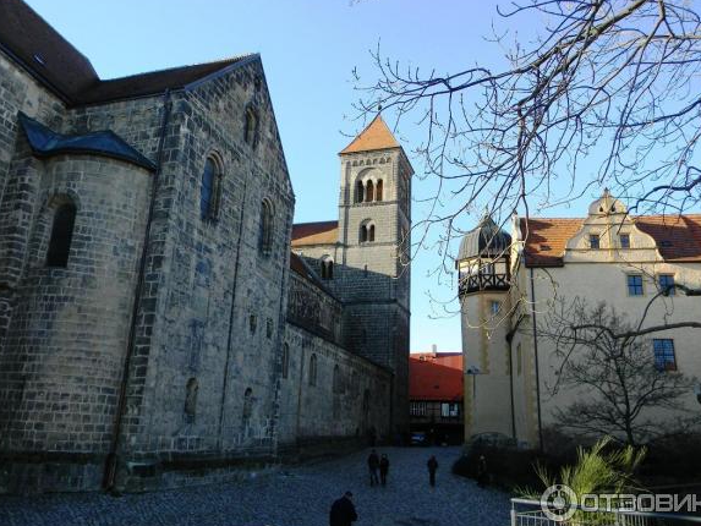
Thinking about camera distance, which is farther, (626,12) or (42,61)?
(42,61)

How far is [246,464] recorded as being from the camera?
19.0 m

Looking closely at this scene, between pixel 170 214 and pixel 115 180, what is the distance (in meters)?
1.66

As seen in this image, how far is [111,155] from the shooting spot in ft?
51.7

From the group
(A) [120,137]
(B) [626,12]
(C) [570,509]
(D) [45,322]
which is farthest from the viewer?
(A) [120,137]

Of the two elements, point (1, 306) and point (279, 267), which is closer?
point (1, 306)

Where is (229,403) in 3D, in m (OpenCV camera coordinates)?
(-3.79, 4.38, 18.60)

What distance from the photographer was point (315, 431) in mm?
30087

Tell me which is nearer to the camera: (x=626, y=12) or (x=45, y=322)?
(x=626, y=12)

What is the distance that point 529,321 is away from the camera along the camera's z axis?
24900mm

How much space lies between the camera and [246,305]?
19949 mm

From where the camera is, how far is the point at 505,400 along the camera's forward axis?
30.1m

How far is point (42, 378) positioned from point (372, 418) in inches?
1112

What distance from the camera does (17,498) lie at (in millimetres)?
12582

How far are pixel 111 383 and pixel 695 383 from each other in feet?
67.6

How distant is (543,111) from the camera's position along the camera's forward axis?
17.9 feet

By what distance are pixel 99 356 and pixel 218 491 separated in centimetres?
477

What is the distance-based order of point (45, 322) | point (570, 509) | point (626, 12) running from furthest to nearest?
1. point (45, 322)
2. point (570, 509)
3. point (626, 12)

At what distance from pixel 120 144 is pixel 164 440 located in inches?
317

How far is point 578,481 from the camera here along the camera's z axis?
26.6 feet

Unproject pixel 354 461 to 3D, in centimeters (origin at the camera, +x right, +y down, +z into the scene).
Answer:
(18, 982, 2933)

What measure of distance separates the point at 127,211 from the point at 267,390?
335 inches

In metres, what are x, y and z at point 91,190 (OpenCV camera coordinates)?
(-6.78, -1.90, 15.54)
